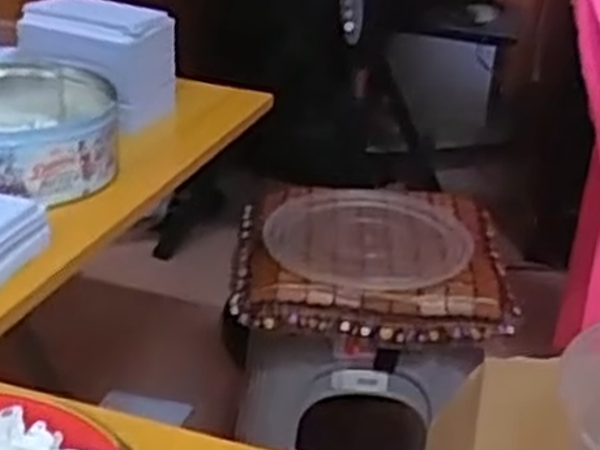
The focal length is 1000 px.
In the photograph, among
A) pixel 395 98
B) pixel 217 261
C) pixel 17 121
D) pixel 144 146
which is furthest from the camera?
pixel 395 98

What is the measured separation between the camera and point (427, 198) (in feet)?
3.943

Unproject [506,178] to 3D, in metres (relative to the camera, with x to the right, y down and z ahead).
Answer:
(0.459, -0.104, 2.199)

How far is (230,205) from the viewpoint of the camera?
1.945m

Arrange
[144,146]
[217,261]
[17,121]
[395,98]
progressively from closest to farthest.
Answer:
1. [17,121]
2. [144,146]
3. [217,261]
4. [395,98]

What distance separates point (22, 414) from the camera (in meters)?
0.572

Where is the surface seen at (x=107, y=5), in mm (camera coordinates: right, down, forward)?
(-193, -220, 1022)

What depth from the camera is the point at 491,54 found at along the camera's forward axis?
2132mm

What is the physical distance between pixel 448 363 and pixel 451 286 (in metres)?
0.082

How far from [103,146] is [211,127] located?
27.2 cm

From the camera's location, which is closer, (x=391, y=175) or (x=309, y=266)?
(x=309, y=266)

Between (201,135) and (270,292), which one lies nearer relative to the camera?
(270,292)

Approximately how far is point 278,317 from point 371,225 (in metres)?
0.193

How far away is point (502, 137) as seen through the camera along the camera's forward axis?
2167mm

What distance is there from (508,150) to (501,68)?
0.590 feet

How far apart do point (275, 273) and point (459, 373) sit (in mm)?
225

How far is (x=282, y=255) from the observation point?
3.580 ft

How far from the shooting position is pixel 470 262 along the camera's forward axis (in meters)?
1.101

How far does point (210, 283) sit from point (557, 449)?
3.263 ft

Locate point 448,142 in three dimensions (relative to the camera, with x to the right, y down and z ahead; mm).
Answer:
(325, -180, 2183)

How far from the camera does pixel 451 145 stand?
7.124ft

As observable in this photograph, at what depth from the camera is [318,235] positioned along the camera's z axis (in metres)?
1.144

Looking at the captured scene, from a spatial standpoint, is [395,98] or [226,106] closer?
[226,106]
